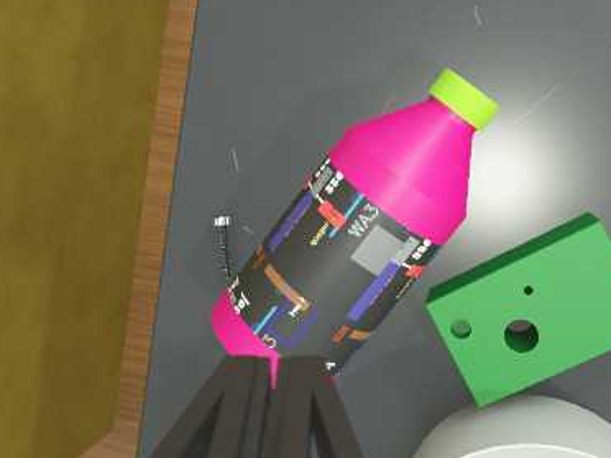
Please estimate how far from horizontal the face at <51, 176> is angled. 90 deg
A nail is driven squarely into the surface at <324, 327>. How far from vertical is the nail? 26 deg
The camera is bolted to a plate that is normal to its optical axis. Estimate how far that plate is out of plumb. 75 deg
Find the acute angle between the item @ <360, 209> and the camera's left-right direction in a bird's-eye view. 53 deg
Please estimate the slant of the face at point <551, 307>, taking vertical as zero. 90 deg
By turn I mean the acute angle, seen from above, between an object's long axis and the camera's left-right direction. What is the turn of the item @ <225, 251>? 85 deg
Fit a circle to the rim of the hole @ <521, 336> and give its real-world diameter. 1.5 cm
